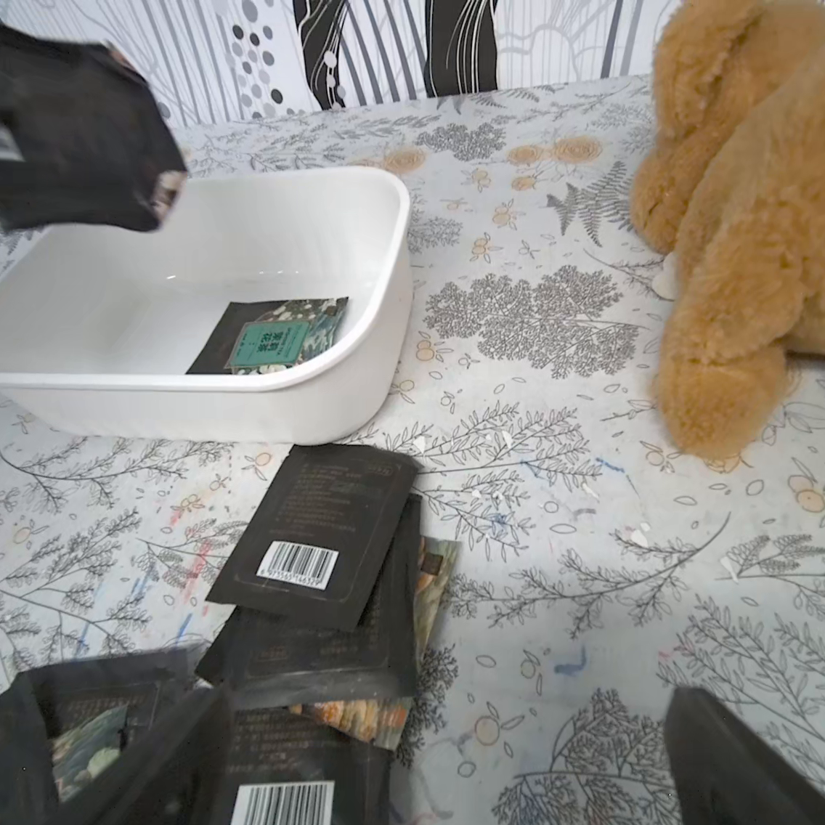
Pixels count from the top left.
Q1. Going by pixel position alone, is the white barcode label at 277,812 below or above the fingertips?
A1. In the image, the white barcode label at 277,812 is below the fingertips.

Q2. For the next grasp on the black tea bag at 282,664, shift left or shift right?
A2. Left for the black tea bag at 282,664.

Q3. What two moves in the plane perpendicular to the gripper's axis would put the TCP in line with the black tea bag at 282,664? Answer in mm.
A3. To center the black tea bag at 282,664 on the tool axis, the gripper moves 67 millimeters left and 74 millimeters down.

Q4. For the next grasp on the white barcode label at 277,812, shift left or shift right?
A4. Left for the white barcode label at 277,812.

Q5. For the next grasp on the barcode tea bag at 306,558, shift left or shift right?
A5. Left for the barcode tea bag at 306,558.

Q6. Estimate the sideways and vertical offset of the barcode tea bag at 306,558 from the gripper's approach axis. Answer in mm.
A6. Move the gripper 64 millimeters left and 54 millimeters down.

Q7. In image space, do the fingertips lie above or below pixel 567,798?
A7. In the shot, the fingertips are above pixel 567,798.

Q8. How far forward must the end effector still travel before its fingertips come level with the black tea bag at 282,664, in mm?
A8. Approx. 72 millimeters.

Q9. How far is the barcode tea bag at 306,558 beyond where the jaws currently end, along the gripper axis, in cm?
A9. About 10.8 centimeters.

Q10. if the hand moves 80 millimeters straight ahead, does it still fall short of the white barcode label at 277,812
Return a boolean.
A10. false

